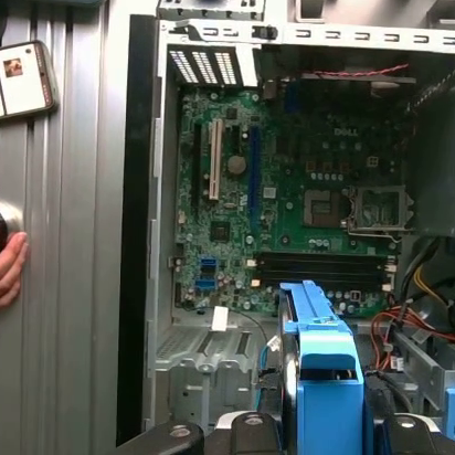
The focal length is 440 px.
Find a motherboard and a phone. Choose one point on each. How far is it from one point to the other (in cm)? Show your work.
Motherboard: pixel (291, 194), depth ≈ 47.8 cm
Phone: pixel (3, 83), depth ≈ 47.8 cm
Offset across the image ≈ 34.1 cm
Depth offset = 47.8 - 47.8 = 0.0 cm
Total distance = √(offset across the image² + depth offset²) = √(34.1² + 0.0²) = 34.1 cm
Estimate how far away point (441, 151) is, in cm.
38.7
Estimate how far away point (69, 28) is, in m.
0.488
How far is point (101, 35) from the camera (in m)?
0.489
